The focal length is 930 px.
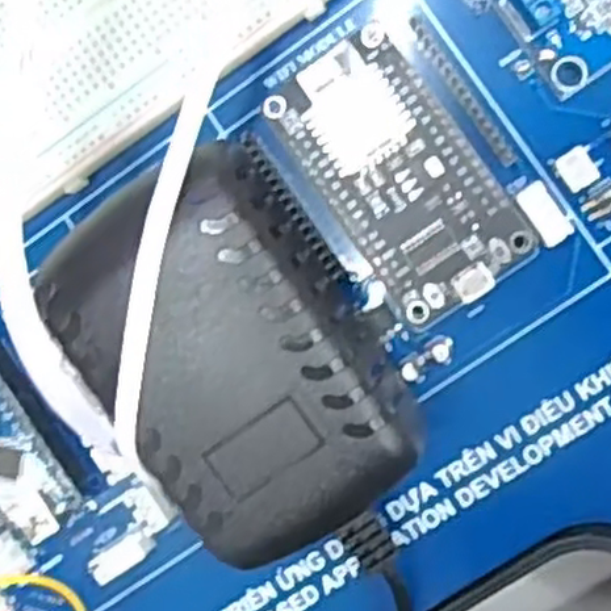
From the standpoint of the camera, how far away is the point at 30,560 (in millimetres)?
227

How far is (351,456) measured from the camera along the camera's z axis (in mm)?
180

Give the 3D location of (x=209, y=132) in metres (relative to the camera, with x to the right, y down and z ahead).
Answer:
(-0.022, -0.039, 0.206)

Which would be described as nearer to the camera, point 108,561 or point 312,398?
point 312,398

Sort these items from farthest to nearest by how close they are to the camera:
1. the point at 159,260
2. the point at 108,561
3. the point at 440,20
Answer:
the point at 108,561 → the point at 440,20 → the point at 159,260

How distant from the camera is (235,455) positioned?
18.1cm

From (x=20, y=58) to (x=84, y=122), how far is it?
2.1 centimetres

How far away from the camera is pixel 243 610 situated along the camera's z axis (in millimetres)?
222

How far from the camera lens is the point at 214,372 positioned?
17.7 centimetres

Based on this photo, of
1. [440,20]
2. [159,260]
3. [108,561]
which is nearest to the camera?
[159,260]

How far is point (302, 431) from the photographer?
0.177m

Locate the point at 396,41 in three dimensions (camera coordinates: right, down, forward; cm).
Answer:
(1.9, -5.4, 18.7)

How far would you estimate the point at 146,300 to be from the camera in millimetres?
175

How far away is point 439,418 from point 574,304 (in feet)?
0.127

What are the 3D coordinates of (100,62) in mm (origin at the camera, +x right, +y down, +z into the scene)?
(-45, -54, 201)

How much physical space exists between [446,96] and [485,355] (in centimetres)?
5.7

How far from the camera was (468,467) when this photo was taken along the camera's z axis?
209 millimetres

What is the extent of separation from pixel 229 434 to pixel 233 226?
0.039 m

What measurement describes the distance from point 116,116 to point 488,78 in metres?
0.082

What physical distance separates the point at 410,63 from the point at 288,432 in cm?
7.8

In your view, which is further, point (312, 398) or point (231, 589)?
point (231, 589)

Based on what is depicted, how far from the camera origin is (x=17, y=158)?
20.6 centimetres

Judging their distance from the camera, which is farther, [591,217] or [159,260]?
[591,217]
